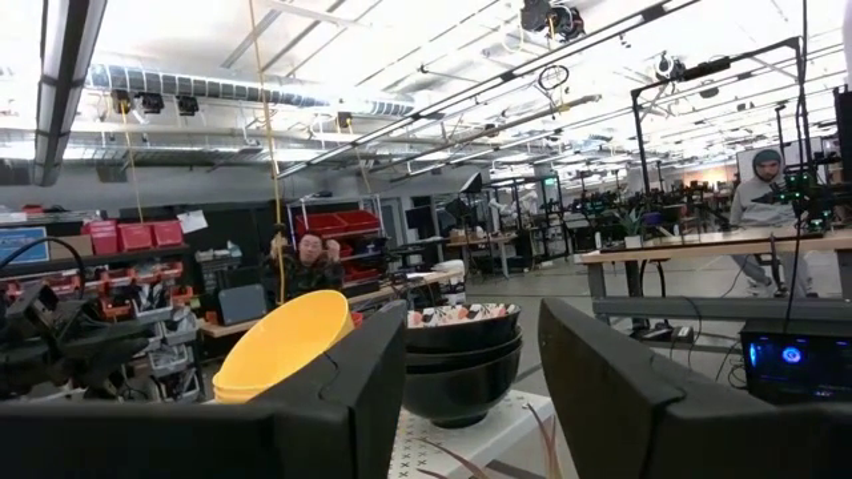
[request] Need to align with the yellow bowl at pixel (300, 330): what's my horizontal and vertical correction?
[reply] Left by 12.7 centimetres; down by 15.7 centimetres
